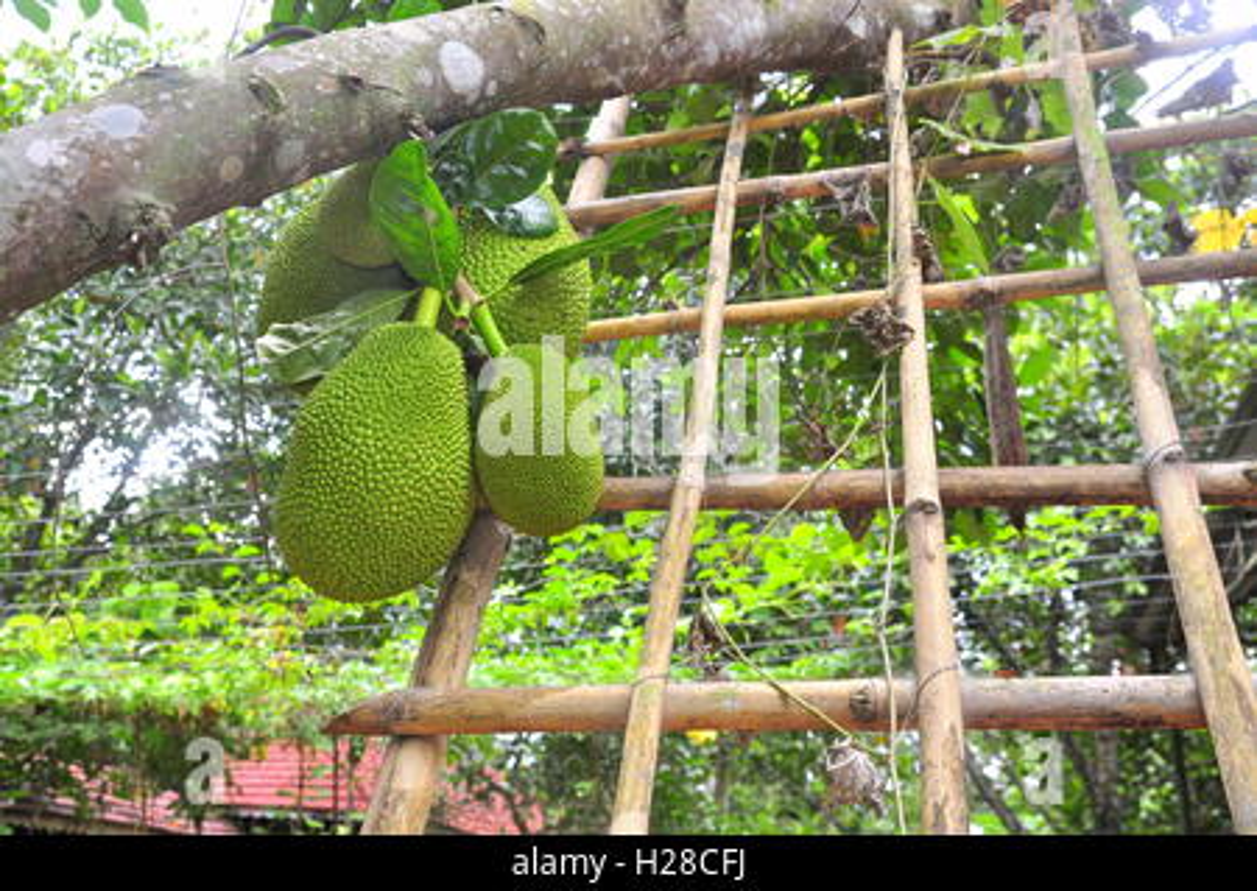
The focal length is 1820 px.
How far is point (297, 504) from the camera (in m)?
2.208
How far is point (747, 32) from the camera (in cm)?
291.0
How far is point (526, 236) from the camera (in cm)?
249.9
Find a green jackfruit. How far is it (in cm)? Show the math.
Position in the image: (378, 467)
Edges: (339, 599), (420, 328)
Apparent size = √((420 - 339)² + (599 - 328)²) = 283 px
True size ≈ 34.4 cm
Depth = focal length × true size / apparent size = 1820 × 34.4 / 283 = 221.2 cm
